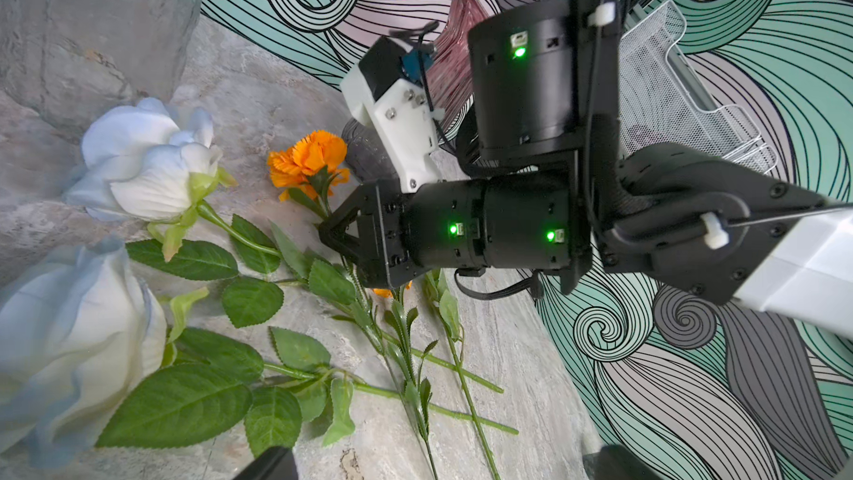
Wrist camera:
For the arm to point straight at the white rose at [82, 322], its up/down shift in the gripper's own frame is 2.5 cm up.
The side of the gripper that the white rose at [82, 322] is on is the left.
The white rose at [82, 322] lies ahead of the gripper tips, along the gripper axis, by 3.3 cm.
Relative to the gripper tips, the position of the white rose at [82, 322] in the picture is higher.
